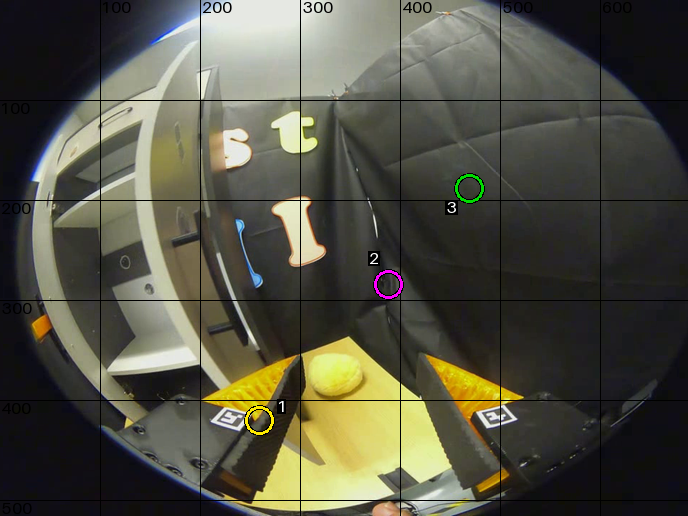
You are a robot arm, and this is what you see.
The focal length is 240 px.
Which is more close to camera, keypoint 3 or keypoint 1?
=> keypoint 1
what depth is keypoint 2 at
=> 103.0 centimeters
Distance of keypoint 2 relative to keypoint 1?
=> 99.4 centimeters
